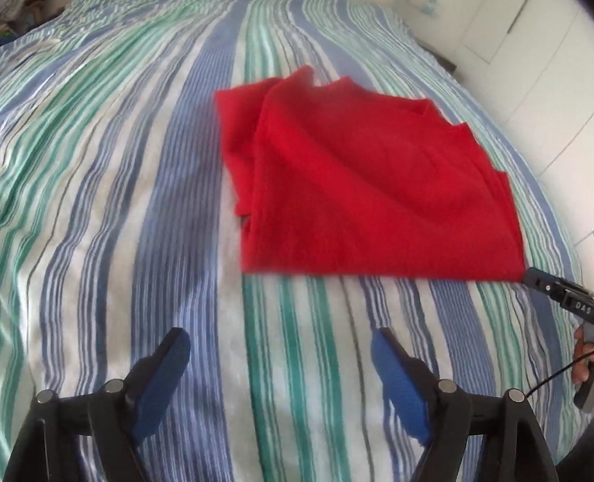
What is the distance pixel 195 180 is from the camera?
0.598 ft

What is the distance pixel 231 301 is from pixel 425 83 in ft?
2.026

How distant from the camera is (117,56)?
0.270 metres

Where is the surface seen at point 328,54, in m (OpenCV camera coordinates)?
(0.060, -0.329, 0.387)

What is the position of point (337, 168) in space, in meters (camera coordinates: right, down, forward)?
(0.030, -0.054, 0.193)

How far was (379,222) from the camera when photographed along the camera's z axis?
0.605 feet

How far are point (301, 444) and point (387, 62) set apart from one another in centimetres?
67.9

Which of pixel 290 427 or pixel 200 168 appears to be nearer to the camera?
pixel 290 427

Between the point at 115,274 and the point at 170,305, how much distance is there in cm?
4.0

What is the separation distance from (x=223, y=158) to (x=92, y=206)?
10.6 cm

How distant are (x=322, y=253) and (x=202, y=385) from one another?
0.106 meters

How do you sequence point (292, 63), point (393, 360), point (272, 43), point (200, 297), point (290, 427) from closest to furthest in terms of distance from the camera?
1. point (393, 360)
2. point (290, 427)
3. point (200, 297)
4. point (292, 63)
5. point (272, 43)

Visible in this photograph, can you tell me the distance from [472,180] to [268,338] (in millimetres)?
298

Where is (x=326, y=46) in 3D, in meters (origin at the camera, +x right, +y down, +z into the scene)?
(0.065, -0.382, 0.420)

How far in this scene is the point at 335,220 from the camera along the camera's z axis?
0.187 meters

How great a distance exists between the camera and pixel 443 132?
0.307 metres

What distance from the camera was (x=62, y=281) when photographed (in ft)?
0.374

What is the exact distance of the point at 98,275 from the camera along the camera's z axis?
0.125m

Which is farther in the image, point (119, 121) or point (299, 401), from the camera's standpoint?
point (119, 121)

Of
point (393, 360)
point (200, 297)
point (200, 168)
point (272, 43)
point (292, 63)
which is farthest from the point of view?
point (272, 43)

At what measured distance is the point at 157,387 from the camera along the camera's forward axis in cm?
6.8

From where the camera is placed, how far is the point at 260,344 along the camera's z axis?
136 millimetres

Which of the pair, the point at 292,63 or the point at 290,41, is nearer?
the point at 292,63
